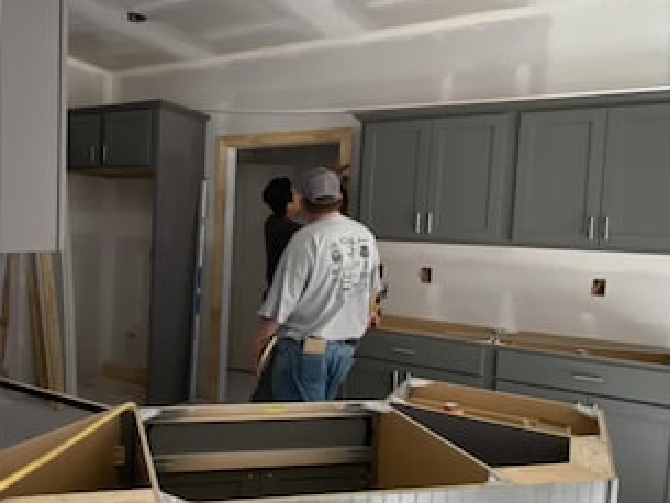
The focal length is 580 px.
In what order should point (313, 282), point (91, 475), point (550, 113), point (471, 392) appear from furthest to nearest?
point (550, 113) → point (313, 282) → point (471, 392) → point (91, 475)

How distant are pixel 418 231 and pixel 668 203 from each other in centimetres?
116

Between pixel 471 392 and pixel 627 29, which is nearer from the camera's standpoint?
pixel 471 392

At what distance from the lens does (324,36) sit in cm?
402

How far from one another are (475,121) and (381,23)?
0.92 m

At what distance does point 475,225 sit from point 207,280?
2040 mm

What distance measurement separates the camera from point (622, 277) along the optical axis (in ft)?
11.7

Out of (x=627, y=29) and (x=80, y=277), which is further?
(x=80, y=277)

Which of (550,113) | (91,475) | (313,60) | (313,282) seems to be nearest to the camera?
(91,475)

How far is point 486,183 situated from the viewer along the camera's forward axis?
11.5 ft

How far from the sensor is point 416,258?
3927 millimetres

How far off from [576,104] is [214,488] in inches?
107

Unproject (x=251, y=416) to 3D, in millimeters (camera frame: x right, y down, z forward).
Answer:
(-238, 447, 1549)

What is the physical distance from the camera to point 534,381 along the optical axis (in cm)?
322

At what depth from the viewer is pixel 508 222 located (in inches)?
137

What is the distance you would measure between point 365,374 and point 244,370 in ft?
7.27

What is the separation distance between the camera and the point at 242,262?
5768 mm

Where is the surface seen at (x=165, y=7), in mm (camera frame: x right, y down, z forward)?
(-1031, -1463, 3325)

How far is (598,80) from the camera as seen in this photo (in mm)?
3583

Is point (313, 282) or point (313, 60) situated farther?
point (313, 60)

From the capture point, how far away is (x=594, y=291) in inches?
143

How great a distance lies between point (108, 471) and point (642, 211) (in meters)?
2.87

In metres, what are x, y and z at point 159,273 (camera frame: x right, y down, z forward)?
(-1.31, 0.16, 4.04)
